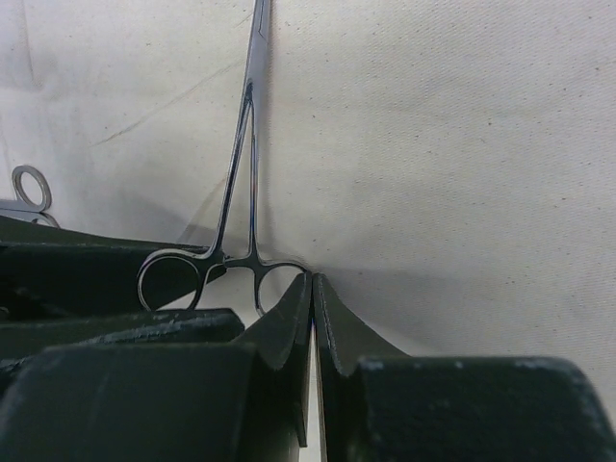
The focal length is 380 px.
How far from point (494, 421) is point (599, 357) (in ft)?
0.37

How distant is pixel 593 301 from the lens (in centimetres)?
10.9

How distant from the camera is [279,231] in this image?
0.15m

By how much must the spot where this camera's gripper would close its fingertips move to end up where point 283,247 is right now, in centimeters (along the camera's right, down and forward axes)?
(-1.1, -1.4, 0.1)

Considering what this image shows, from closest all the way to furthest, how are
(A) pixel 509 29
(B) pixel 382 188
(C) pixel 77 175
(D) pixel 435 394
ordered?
(D) pixel 435 394, (A) pixel 509 29, (B) pixel 382 188, (C) pixel 77 175

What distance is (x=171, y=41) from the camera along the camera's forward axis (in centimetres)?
13.9

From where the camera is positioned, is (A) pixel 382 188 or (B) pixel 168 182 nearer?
(A) pixel 382 188

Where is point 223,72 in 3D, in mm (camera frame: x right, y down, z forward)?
(-33, -59, 134)

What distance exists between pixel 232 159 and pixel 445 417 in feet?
0.43

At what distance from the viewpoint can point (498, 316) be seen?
4.81 inches

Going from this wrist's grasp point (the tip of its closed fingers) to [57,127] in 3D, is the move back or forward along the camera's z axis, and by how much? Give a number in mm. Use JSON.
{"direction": "forward", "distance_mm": 34}

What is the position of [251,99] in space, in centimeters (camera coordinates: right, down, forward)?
(-2.3, -4.8, 13.3)

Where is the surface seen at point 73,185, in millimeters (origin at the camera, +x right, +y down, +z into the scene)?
(-125, -27, 194)

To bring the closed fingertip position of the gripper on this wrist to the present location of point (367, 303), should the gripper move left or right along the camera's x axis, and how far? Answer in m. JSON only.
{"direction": "right", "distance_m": 0.021}

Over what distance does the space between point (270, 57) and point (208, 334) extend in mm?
93

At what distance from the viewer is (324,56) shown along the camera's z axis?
0.12m

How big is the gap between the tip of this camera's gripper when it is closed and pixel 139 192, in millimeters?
93

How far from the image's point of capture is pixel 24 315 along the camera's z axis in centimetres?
12.8

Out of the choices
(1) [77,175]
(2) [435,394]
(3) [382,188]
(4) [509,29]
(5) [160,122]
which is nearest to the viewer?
(2) [435,394]

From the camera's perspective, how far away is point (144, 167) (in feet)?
0.55

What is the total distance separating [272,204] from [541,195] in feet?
0.29

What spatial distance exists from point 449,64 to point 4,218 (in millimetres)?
148

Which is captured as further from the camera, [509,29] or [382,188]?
[382,188]

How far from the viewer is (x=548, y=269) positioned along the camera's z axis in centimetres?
11.1

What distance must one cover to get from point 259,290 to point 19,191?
6.44 inches

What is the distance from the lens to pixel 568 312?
11.3 cm

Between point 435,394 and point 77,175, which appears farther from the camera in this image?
point 77,175
